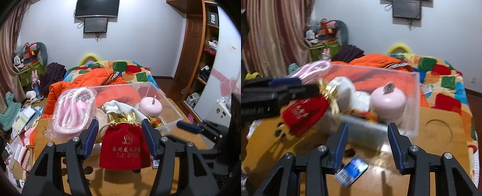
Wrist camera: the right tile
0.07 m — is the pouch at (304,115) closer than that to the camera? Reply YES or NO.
NO.
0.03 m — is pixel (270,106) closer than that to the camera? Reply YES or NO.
NO.
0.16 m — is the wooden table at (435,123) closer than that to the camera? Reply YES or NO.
NO.
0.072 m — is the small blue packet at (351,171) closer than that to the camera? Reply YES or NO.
NO.
